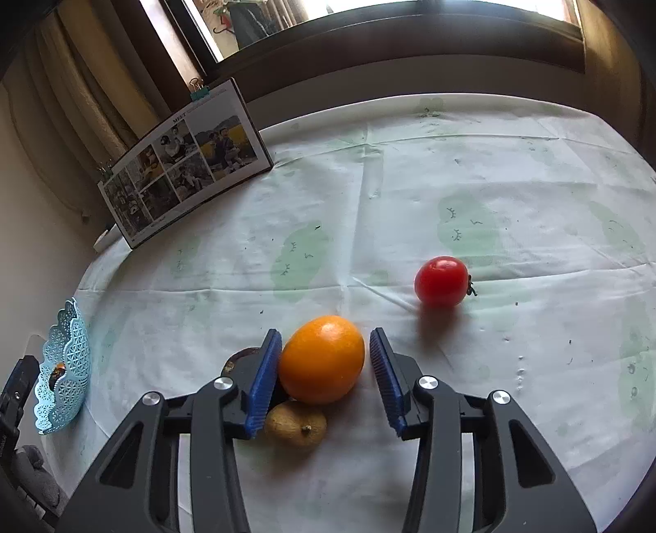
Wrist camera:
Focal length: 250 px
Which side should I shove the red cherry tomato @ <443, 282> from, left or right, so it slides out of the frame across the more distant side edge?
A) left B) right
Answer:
B
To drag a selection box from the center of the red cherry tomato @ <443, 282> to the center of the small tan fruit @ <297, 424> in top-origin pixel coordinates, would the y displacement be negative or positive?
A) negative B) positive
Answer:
B
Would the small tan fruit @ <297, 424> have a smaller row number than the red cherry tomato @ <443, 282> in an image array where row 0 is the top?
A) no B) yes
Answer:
A
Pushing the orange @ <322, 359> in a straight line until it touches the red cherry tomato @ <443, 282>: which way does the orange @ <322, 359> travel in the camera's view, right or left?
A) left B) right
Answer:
B
